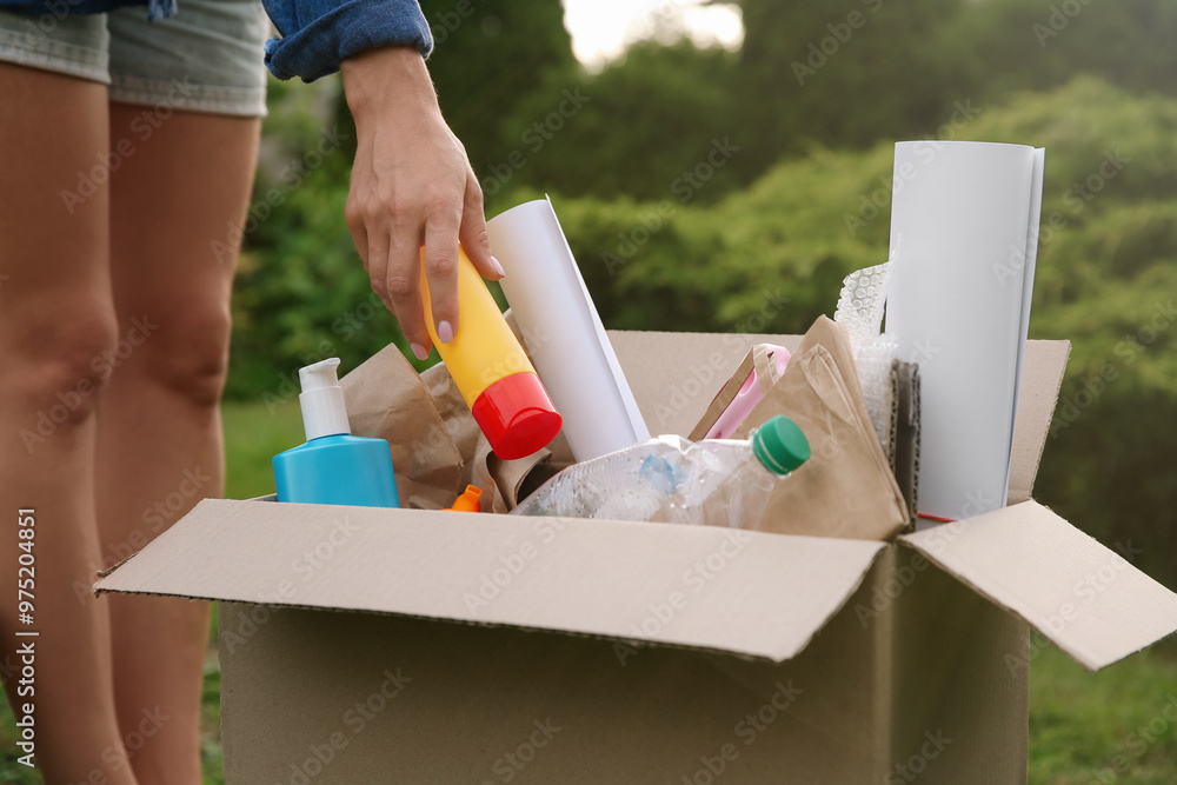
In the depth comparison of the clear plastic bottle located at [678, 479] and the brown paper bag located at [439, 437], the closer one is the clear plastic bottle.
The scene depth at the rolled white paper located at [964, 307] is 32 in.
The yellow plastic bottle located at [492, 370] has a depth from the camera of 36 in.
The blue plastic bottle located at [333, 451] is at a depth of 35 in.
The estimated depth of the bubble wrap from the camera is 32 in.
